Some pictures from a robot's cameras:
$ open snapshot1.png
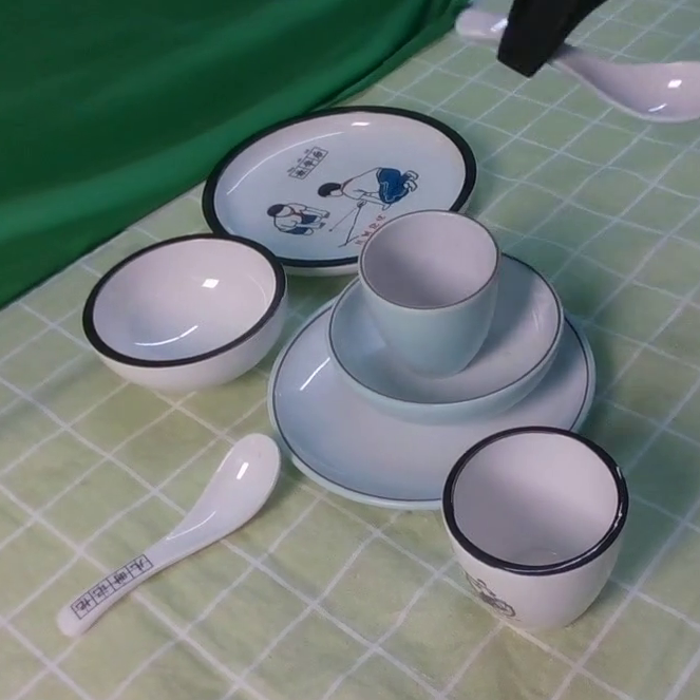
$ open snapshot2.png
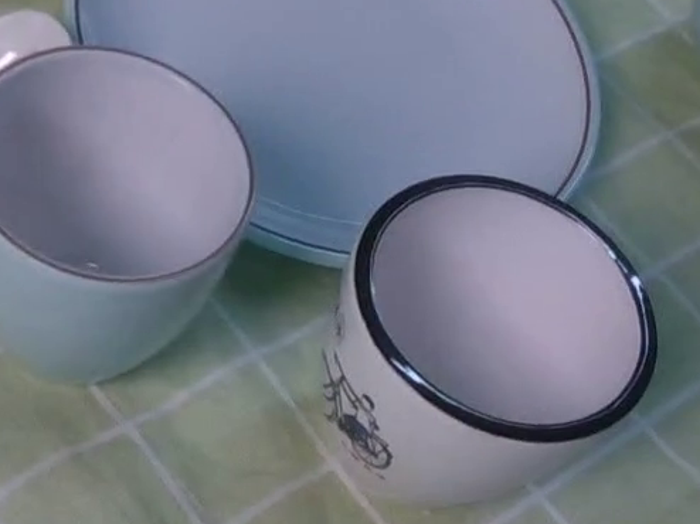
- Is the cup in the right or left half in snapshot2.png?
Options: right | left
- right
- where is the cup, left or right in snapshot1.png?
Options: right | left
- right
